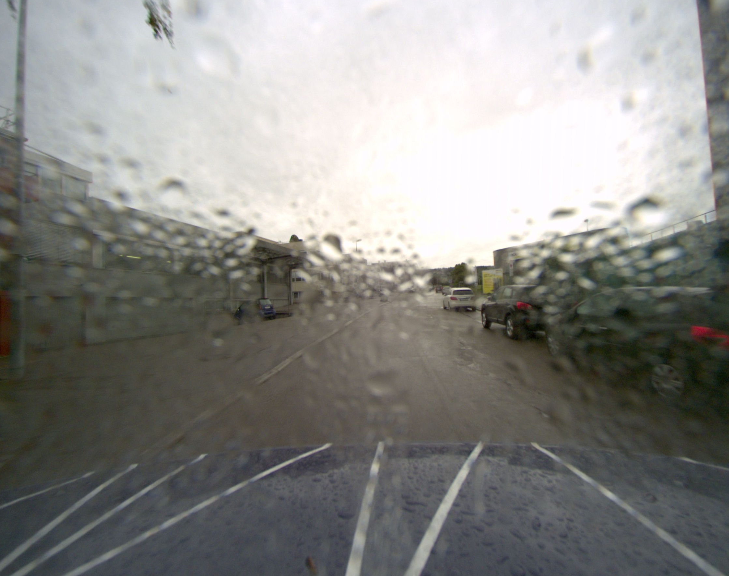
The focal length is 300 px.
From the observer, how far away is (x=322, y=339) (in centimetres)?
1031

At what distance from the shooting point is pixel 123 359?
802cm

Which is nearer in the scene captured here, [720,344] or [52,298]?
[720,344]

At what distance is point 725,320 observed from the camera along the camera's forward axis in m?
3.52

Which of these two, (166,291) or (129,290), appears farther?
(166,291)

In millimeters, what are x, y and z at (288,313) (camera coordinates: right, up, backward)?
(-5707, -1925, -23071)

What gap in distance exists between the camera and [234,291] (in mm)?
26390

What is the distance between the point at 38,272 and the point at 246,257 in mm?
14005

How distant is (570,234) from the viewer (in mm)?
44634

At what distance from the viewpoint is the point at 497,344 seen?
26.3 feet

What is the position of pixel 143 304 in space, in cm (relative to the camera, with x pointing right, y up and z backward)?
(-1378, -108, -1954)

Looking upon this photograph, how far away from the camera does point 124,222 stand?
60.9 feet

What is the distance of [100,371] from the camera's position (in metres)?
6.84

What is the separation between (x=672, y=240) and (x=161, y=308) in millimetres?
30868

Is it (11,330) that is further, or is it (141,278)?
(141,278)

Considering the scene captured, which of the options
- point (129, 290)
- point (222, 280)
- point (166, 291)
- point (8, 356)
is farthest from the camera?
point (222, 280)

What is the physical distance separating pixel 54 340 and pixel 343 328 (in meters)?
14.6

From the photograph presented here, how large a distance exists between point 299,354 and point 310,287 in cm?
4026

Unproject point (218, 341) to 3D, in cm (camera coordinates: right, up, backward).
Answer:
(-492, -184, -1042)

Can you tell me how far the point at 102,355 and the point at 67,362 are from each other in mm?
872

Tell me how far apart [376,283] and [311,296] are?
3435 centimetres

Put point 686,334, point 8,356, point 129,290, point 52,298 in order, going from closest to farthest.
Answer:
1. point 686,334
2. point 8,356
3. point 52,298
4. point 129,290

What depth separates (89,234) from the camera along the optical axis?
16917 millimetres
